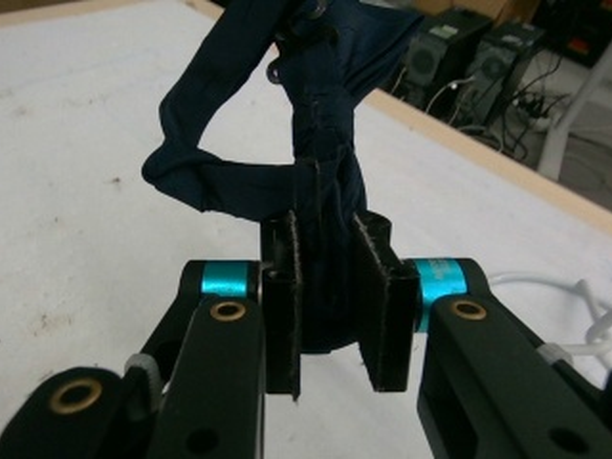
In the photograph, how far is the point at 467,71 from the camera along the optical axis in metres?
1.581

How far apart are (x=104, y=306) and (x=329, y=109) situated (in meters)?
0.184

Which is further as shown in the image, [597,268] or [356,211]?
[597,268]

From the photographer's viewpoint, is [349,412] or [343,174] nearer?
[343,174]

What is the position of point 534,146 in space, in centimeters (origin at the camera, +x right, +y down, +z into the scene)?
(90.2, -33.0, 170.1)

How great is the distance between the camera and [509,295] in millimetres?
270

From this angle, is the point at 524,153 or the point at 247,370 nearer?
the point at 247,370

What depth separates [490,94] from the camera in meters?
1.581

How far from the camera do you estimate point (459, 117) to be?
169.4cm

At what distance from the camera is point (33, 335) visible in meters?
0.204

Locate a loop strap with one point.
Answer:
(295, 123)

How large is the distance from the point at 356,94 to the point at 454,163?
276 mm

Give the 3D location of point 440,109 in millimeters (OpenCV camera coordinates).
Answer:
(523, -467, 1656)

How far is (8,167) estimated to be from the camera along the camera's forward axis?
0.283 meters

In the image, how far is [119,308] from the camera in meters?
0.222

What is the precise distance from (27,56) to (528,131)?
182.9cm

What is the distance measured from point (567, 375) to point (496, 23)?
1838 millimetres

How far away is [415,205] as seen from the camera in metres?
0.318
